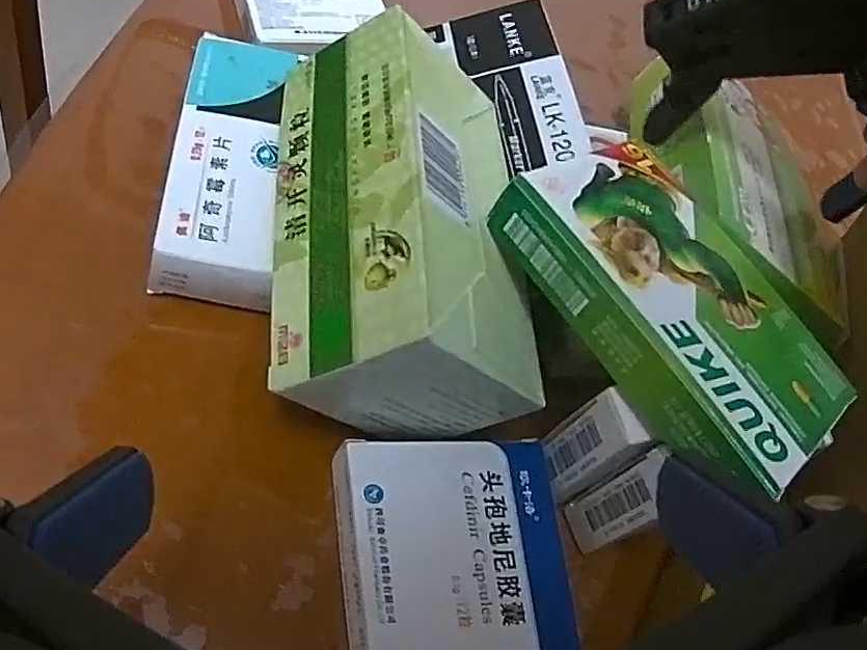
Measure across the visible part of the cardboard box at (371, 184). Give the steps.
True span ≈ 14.4 cm
Opposite edges: (346, 37), (414, 436)
Span in pixels = √((414 − 346)² + (436 − 37)²) = 405 px
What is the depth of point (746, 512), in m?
0.105
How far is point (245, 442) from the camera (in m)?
0.251
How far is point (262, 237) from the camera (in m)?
0.267
